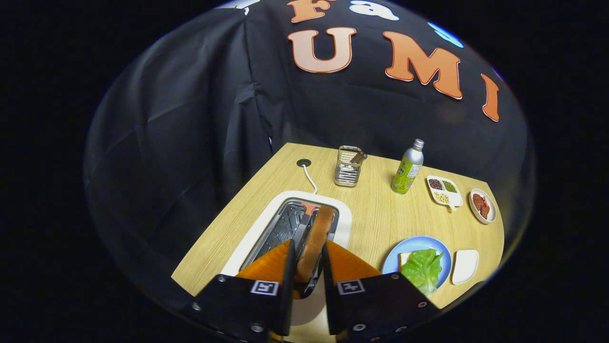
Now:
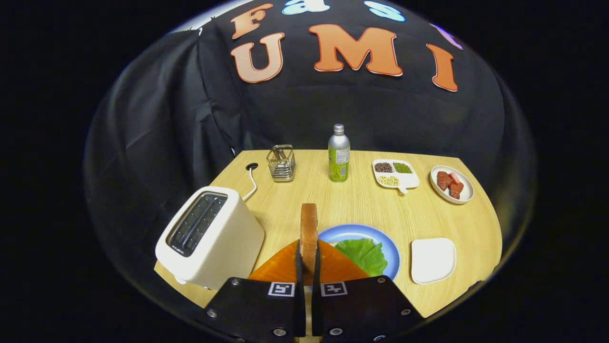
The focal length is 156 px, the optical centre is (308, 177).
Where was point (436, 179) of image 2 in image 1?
[472, 200]
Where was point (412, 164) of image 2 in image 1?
[456, 184]
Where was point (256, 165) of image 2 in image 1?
[308, 161]
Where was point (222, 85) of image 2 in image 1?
[271, 69]
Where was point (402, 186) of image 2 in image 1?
[451, 203]
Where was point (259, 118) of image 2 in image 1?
[311, 111]
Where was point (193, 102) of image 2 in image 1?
[236, 81]
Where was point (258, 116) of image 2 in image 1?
[310, 108]
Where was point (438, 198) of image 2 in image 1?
[473, 217]
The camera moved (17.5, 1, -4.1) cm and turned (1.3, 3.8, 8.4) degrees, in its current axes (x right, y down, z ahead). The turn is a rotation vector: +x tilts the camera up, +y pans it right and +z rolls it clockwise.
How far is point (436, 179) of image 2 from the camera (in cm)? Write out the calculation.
In image 1: (472, 200)
Lens distortion: too large to triangulate
Depth by eye ≈ 43.1 cm
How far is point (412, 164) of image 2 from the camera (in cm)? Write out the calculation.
In image 1: (456, 184)
Lens distortion: too large to triangulate
Depth by eye ≈ 53.7 cm
